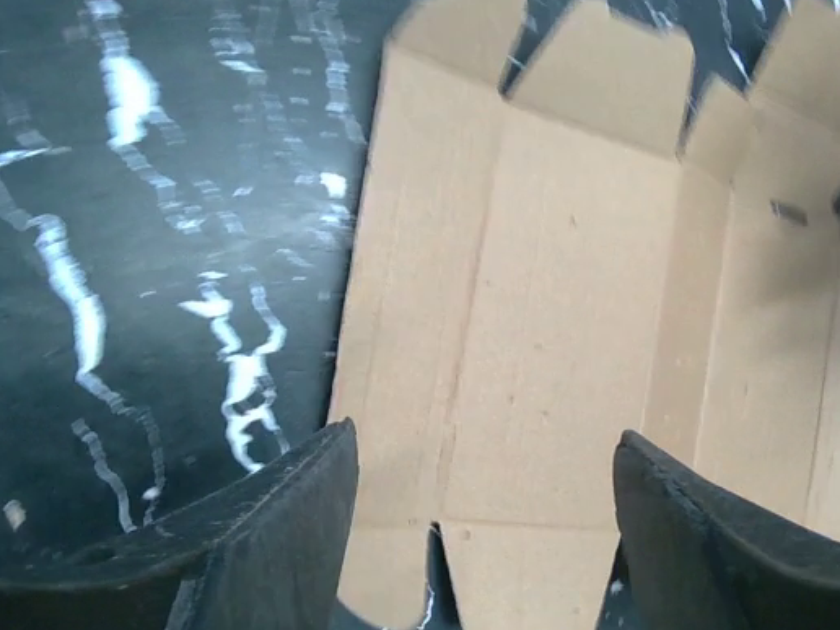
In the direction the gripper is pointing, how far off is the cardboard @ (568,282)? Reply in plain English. The axial distance from the jaws to the cardboard @ (568,282) is 12.6 cm.
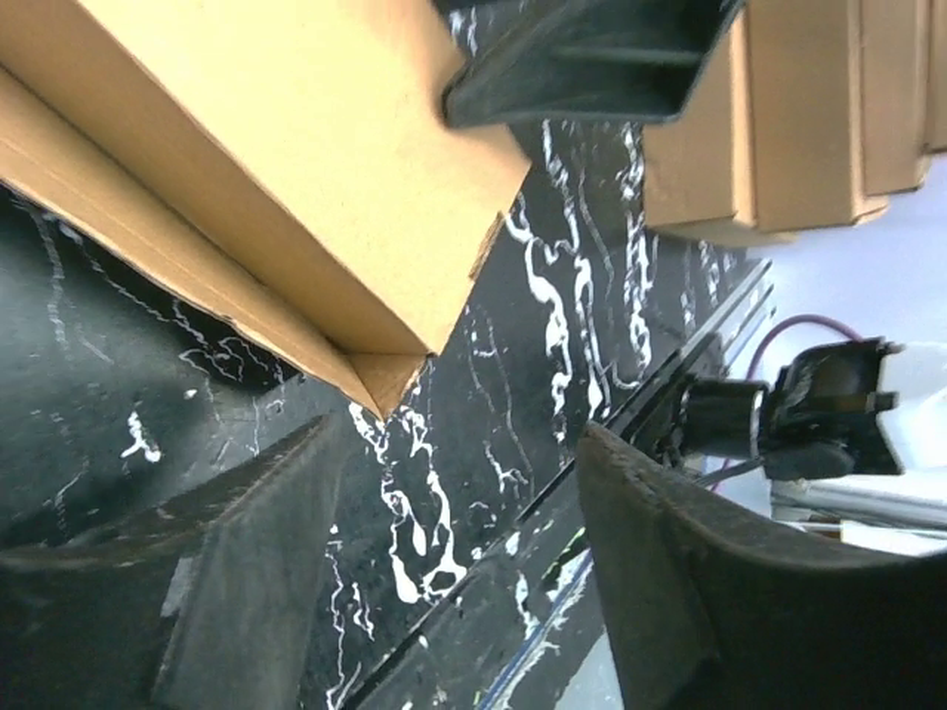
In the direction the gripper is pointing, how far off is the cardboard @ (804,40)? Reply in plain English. The axial distance from the jaws to the cardboard @ (804,40) is 31.7 cm.
